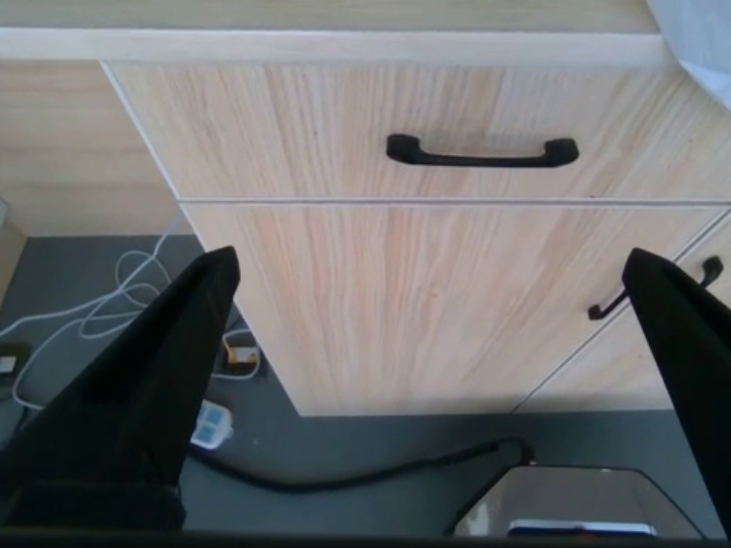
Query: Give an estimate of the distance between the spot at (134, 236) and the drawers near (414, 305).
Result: They're about 87.6 centimeters apart.
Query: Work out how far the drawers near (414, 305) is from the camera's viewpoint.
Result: Depth: 54.4 centimeters.
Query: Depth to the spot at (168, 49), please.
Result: It's about 27.3 centimeters away.
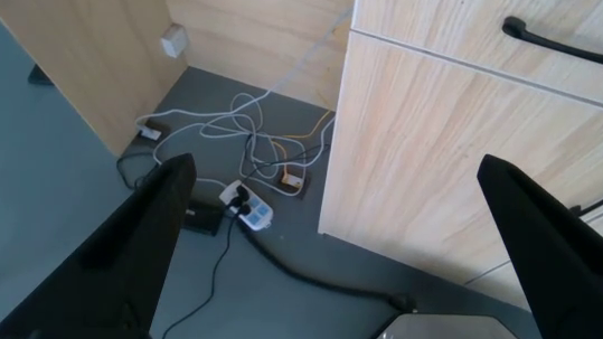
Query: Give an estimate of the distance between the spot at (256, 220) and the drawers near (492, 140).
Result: They're about 70.5 centimeters apart.
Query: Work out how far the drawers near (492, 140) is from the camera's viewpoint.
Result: Depth: 51.0 centimeters.
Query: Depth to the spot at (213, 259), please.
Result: It's about 103.8 centimeters away.
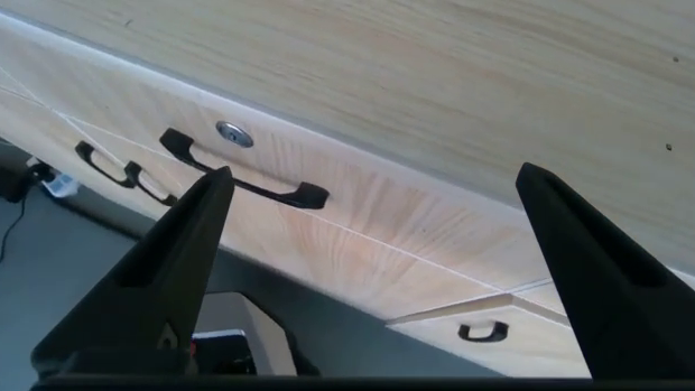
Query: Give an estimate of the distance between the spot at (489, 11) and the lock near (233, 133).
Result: They're about 17.4 centimeters apart.
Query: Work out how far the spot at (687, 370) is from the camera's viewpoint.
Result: Depth: 6.2 centimeters.
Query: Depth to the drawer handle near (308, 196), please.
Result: It's about 24.6 centimeters away.
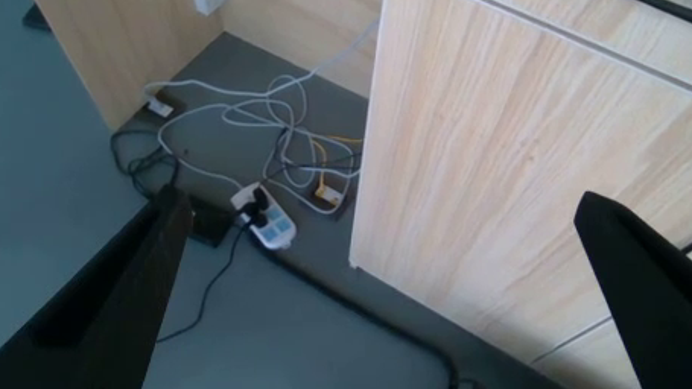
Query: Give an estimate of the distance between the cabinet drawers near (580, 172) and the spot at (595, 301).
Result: They're about 25.8 centimeters apart.
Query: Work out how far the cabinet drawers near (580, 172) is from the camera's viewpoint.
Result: Depth: 55.4 centimeters.
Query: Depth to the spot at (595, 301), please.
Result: It's about 71.2 centimeters away.
